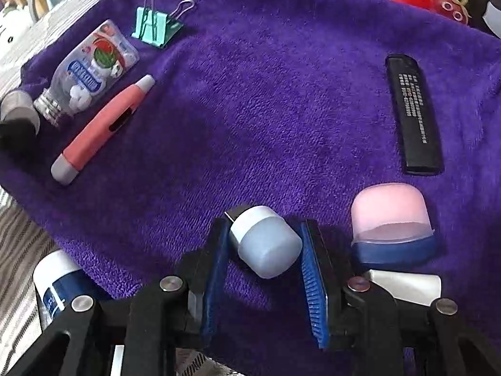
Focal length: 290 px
Query: With the gripper at the image centre, which of its sides is less likely to bump the pink-lidded jar, left or right?
Result: left
Query: If this photo were rotated 90 degrees counterclockwise, would the small grey-blue capped bottle at (266, 239) be above or below the pink-lidded jar?
Result: below
